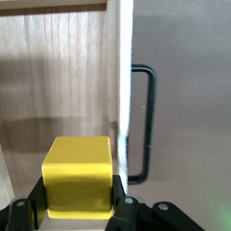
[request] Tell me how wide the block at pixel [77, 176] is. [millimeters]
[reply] Approximately 48 millimeters
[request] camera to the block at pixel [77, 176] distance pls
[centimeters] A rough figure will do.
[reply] Approximately 13 centimeters
